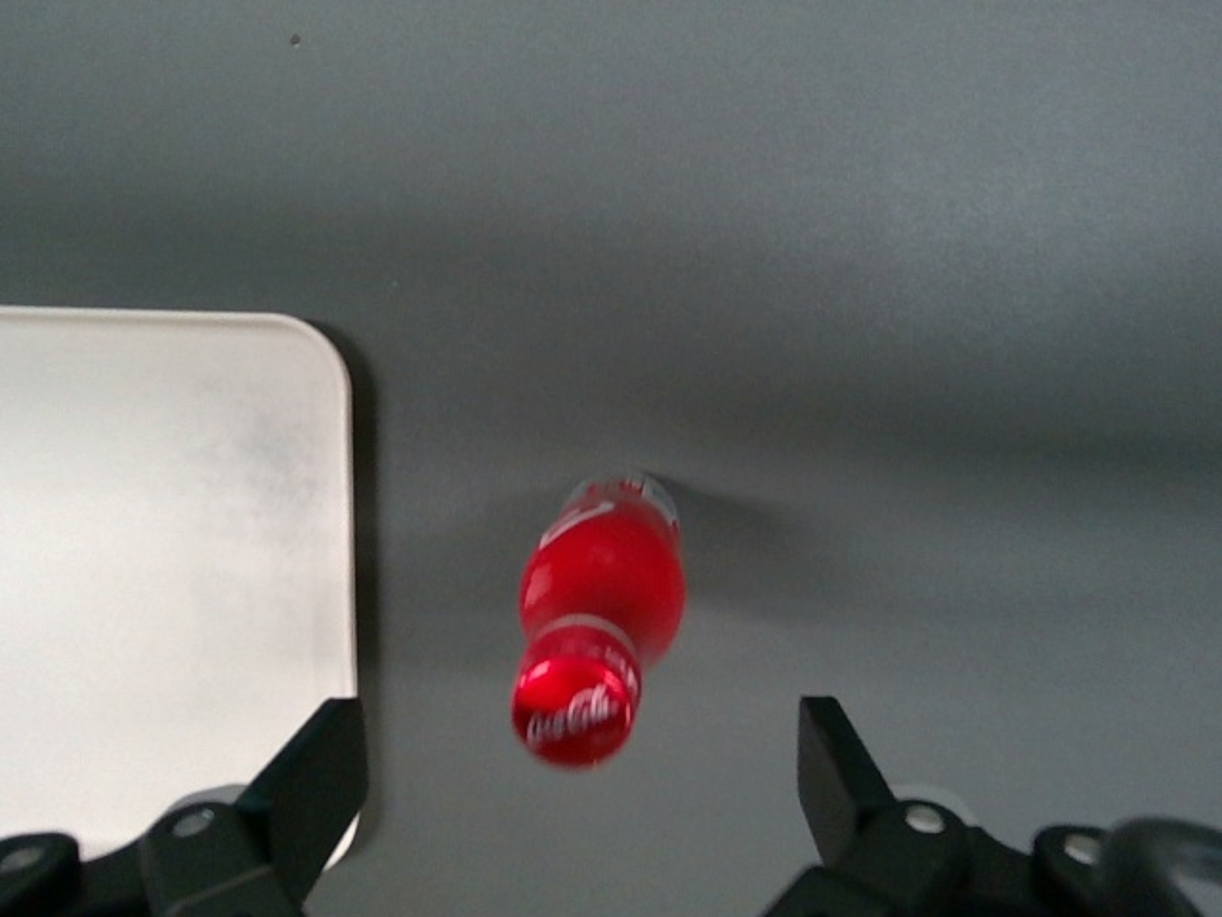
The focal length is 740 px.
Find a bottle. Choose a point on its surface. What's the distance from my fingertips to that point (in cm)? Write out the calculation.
Where the fingertips would meet: pixel (573, 712), depth ≈ 15.5 cm
Bottle: pixel (600, 600), depth ≈ 19.2 cm
Ahead = object depth − fingertip depth = 19.2 − 15.5 = 3.7 cm
Right of the fingertips ≈ 0.5 cm
Down from the fingertips ≈ -1.6 cm
Total distance = √(ahead² + right² + down²) = √(3.7² + 0.5² + (-1.6)²) = 4.1 cm
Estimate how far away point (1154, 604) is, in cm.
32.8
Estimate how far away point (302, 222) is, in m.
0.321
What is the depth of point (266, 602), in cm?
34.1
